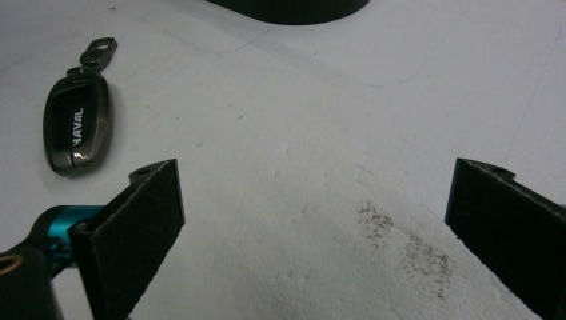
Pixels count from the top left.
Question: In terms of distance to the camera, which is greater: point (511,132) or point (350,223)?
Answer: point (511,132)

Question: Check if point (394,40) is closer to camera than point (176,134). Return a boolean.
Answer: False

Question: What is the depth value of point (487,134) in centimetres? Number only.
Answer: 18

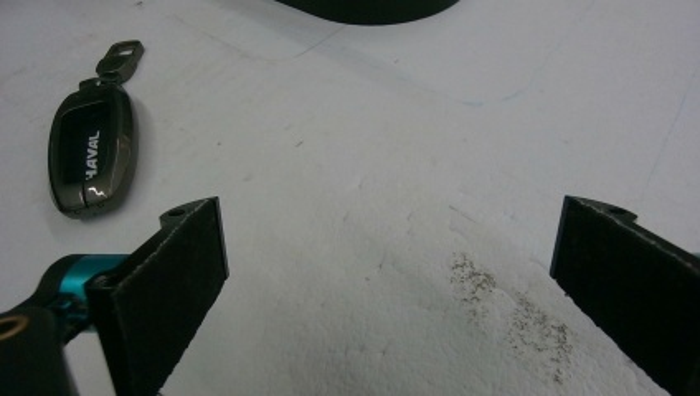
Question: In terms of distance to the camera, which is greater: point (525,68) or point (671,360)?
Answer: point (525,68)

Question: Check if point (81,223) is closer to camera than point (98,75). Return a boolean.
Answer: True

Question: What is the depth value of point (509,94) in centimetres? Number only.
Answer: 20

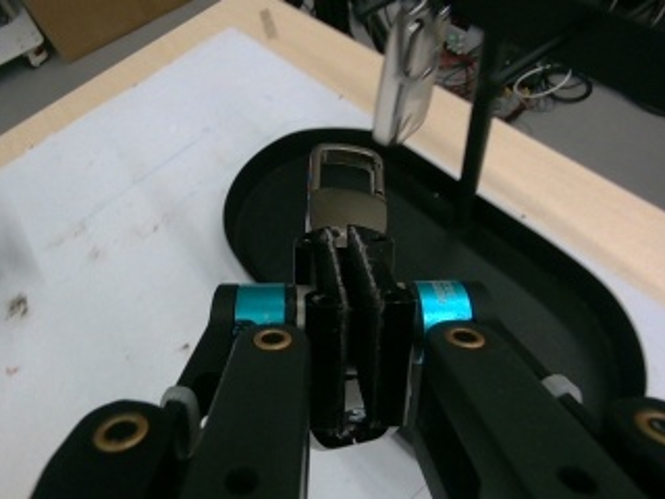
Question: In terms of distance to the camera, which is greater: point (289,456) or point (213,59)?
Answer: point (213,59)

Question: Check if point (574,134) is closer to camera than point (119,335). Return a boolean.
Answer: False

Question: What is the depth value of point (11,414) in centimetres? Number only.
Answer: 30

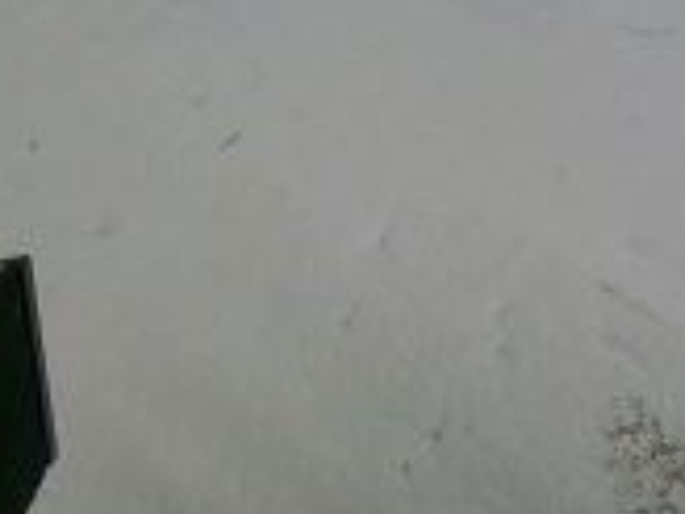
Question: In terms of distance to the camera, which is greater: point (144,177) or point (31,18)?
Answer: point (31,18)

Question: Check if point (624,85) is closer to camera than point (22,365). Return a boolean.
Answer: False

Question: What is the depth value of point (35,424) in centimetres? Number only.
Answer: 9

